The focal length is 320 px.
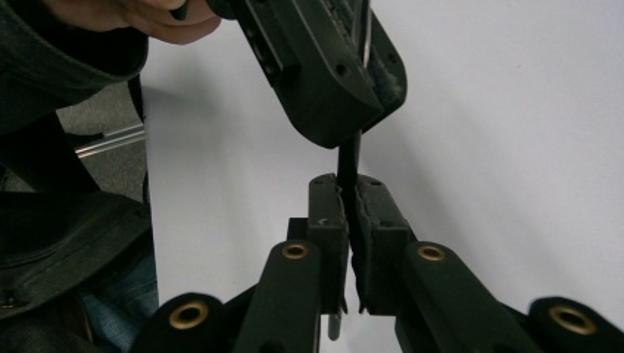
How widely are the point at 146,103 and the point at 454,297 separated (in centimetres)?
30.0

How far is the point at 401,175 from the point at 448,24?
17.4 cm

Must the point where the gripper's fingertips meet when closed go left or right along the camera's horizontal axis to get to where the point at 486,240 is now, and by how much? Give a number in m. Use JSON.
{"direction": "right", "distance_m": 0.094}

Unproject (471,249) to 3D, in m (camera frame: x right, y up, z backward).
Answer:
(0.094, -0.042, -0.185)

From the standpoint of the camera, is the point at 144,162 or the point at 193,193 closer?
the point at 193,193

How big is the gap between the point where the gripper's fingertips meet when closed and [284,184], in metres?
0.115

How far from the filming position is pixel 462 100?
0.800 ft

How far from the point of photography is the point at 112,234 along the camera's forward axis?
0.892 feet

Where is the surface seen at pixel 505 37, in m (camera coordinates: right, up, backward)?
(0.169, 0.122, -0.276)

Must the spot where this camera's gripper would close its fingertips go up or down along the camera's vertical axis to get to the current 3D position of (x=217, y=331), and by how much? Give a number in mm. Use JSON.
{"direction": "down", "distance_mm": 17}

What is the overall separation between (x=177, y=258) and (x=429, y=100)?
0.214 m

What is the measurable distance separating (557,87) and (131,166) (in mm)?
1093

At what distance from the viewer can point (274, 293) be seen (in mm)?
57

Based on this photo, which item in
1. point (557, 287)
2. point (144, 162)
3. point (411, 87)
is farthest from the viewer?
point (144, 162)

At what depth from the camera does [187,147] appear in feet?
0.827

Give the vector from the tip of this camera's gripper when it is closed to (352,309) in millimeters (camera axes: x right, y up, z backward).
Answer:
(14, -65, -64)

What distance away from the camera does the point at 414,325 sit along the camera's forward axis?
2.54 inches

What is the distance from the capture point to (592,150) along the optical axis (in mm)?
209

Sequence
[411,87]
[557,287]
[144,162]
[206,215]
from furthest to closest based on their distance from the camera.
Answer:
[144,162] > [411,87] > [206,215] > [557,287]

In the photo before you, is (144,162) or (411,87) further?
(144,162)

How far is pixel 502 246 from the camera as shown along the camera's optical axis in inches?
7.24

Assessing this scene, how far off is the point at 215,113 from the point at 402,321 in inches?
9.32

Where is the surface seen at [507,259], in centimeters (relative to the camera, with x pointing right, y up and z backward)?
(11.1, -4.6, -18.0)

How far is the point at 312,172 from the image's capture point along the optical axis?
0.226m

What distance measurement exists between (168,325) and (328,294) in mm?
38

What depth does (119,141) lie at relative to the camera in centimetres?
108.4

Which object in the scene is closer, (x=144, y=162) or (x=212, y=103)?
(x=212, y=103)
